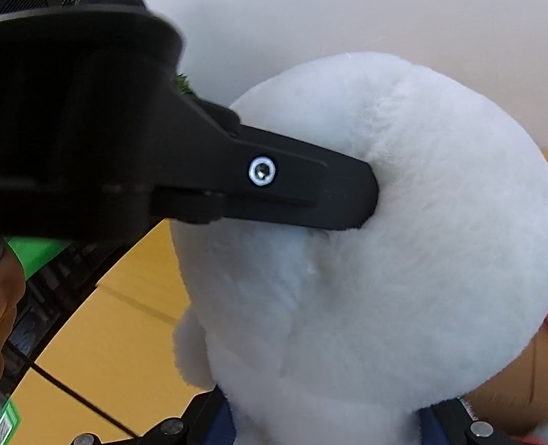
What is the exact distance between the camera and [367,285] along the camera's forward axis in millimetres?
78

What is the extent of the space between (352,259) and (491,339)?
4.5 cm

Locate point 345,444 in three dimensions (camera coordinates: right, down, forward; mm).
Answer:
(22, 73, 84)

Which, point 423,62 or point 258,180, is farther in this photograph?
point 423,62

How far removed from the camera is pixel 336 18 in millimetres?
785

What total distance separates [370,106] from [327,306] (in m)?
0.058

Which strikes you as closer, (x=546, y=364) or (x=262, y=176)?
(x=262, y=176)

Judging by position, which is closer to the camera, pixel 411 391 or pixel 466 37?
pixel 411 391

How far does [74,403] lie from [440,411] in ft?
1.315

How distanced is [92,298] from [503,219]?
54.9cm

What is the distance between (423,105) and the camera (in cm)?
7.9

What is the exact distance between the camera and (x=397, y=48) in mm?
747

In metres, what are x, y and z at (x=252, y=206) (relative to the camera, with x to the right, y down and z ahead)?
(-0.005, -0.003, 0.070)

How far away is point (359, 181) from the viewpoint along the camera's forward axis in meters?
0.079

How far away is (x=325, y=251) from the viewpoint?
0.271 feet

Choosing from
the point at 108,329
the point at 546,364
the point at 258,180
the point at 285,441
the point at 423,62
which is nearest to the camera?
the point at 258,180

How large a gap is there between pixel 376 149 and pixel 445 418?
83 mm

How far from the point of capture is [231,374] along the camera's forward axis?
0.333 feet

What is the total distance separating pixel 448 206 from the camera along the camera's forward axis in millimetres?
73

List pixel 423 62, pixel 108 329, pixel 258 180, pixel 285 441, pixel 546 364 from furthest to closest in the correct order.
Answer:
pixel 423 62
pixel 108 329
pixel 546 364
pixel 285 441
pixel 258 180

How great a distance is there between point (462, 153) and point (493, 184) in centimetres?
1.2

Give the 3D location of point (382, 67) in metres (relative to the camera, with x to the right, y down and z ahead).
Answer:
(0.032, -0.051, 0.089)

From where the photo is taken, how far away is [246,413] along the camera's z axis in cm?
10.0
